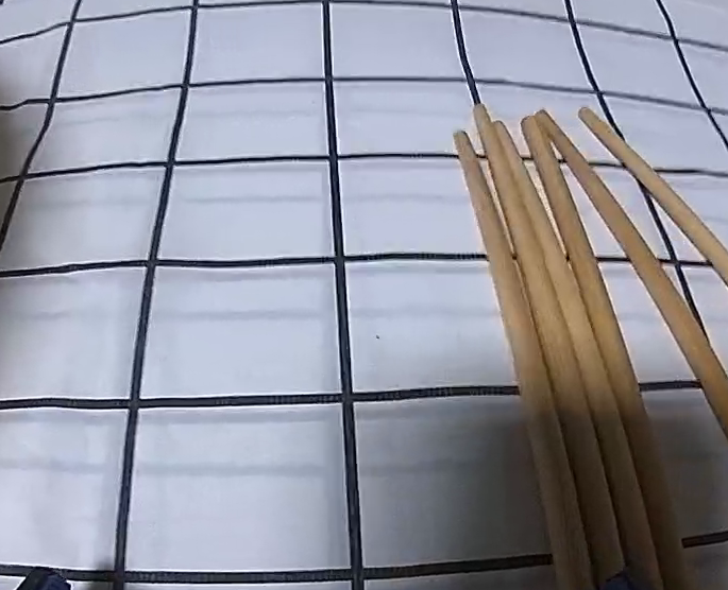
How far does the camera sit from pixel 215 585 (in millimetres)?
114

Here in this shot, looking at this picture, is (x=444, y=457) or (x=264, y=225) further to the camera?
(x=264, y=225)

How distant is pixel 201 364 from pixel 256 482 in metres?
0.031

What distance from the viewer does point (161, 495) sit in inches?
4.89

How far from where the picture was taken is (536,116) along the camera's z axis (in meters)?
0.204

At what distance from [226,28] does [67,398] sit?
0.146m

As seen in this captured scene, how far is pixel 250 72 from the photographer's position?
0.209m

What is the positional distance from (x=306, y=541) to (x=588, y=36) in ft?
0.694

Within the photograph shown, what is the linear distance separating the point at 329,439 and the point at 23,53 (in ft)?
0.622

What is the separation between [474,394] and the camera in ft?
0.466

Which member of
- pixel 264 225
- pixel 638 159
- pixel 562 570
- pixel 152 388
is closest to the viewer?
pixel 562 570

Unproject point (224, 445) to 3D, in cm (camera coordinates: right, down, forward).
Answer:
(-2.9, 3.1, 13.2)

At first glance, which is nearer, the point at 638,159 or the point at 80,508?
the point at 80,508

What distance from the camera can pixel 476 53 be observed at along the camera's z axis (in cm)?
22.1

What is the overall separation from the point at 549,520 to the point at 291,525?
53 mm

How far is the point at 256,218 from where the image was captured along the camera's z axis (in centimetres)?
17.1

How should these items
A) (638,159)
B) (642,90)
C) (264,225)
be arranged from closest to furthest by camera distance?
(264,225)
(638,159)
(642,90)

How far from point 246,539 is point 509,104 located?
0.159m

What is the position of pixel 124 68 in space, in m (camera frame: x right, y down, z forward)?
(-0.081, -0.082, 0.208)

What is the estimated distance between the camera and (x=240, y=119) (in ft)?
0.643

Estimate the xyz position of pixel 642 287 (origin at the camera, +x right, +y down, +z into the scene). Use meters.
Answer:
(0.074, -0.004, 0.164)

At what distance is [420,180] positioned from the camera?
18.2 centimetres

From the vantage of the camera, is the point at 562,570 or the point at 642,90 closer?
the point at 562,570
